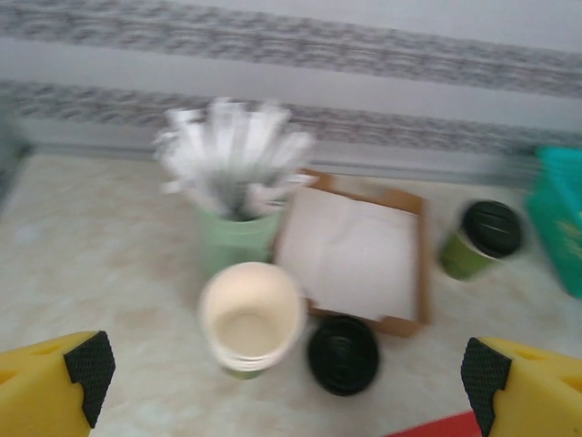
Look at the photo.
Prompt: Is it more than 1000 mm from the camera to the spot at (405, 285)?
Response: Nope.

Prompt: How far back from the spot at (490, 202) is the spot at (92, 127) along the optical axis?
Response: Close to 113 mm.

Prompt: The spot at (68, 289) from the black lid at (480, 238), distance?
Response: My estimate is 527 mm.

Prompt: What distance is there between the spot at (131, 61) and the spot at (92, 127)?
Response: Close to 153 mm.

Prompt: At what distance from the camera does the black lid at (480, 238) appear?
Response: Roughly 447 mm from the viewpoint.

Prompt: Given the spot at (152, 23) and the spot at (126, 150), return the one closer to the camera.
Response: The spot at (152, 23) is the nearer one.

Prompt: Give me the depth of the spot at (131, 61).
Response: It's about 497 mm away.

Prompt: Give the depth of the spot at (68, 289) relative to the camera.
Response: I'd estimate 453 mm.

